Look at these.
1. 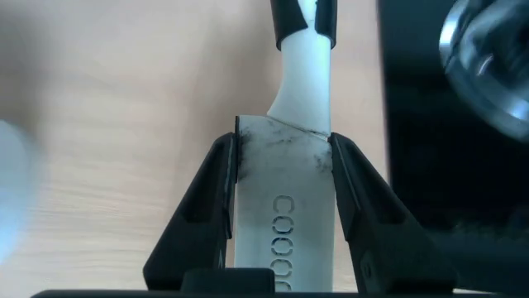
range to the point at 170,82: 11.8 inches.
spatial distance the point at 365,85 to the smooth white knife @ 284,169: 8.9 inches.
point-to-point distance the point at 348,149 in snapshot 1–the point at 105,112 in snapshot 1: 10.4 inches.
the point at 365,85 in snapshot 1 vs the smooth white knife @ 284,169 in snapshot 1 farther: The point at 365,85 in snapshot 1.
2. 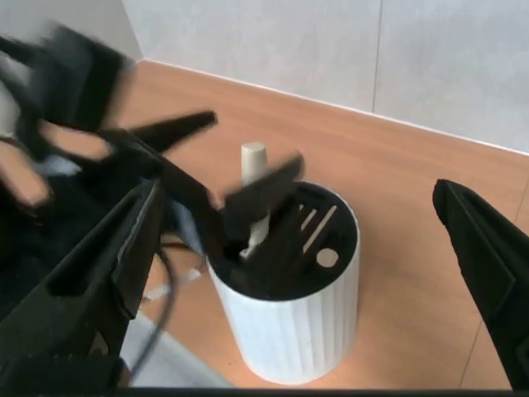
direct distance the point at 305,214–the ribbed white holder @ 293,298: 3.6 inches.
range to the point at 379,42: 25.8 inches.
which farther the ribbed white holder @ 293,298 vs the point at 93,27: The point at 93,27.
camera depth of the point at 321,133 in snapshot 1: 5.0 inches.
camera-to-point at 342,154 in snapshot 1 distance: 4.4 inches.
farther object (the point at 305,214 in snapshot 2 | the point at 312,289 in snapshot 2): The point at 305,214 in snapshot 2.
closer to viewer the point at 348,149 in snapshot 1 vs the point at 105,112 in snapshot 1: The point at 348,149 in snapshot 1.
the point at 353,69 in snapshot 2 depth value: 28.6 inches.
